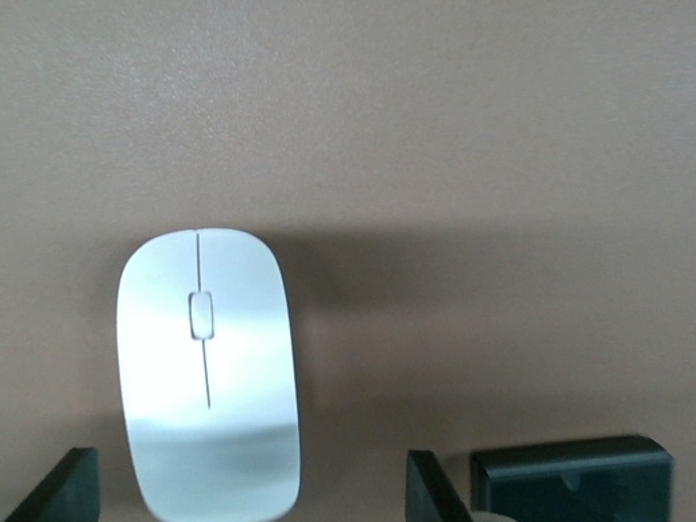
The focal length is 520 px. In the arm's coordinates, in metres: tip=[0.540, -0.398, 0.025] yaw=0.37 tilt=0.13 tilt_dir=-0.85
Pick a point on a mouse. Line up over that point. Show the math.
Mouse: pixel (208, 375)
Where the gripper would land: (254, 434)
Gap right in the picture: about -0.014 m
Gap up in the picture: about 0.023 m
Picture right, in the arm's axes = (cos(yaw), sin(yaw)) = (cos(0.37), sin(0.37)) = (0.932, 0.362)
Picture up, in the arm's axes = (-sin(yaw), cos(yaw)) = (-0.362, 0.932)
Move = gap right * picture right + gap up * picture up = -0.014 * (0.932, 0.362) + 0.023 * (-0.362, 0.932) = (-0.021, 0.016) m
Goal = tip + move = (0.540, -0.398) + (-0.021, 0.016) = (0.519, -0.382) m
Length of the move = sqrt((-0.021)^2 + 0.016^2) = 0.026 m
Lined up before the move (within 0.02 m)? 0.026 >= 0.02, so no
